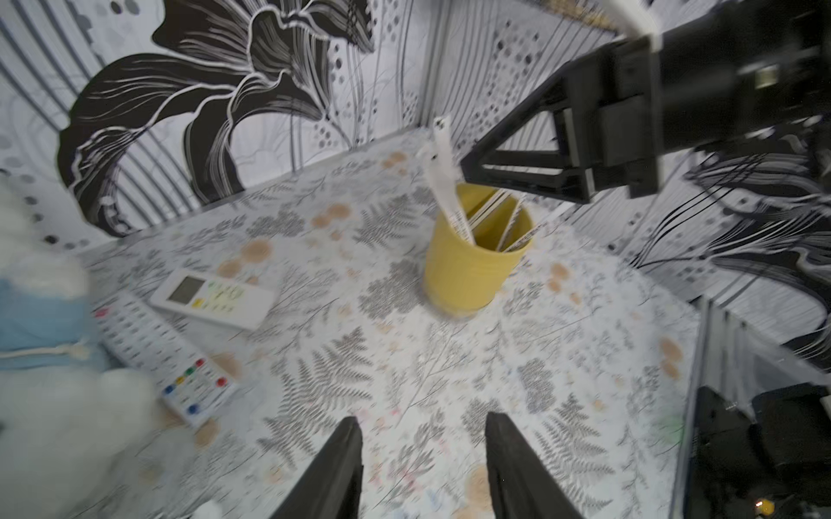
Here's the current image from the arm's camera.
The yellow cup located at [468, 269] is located twenty-four centimetres from the end effector's fingertips.
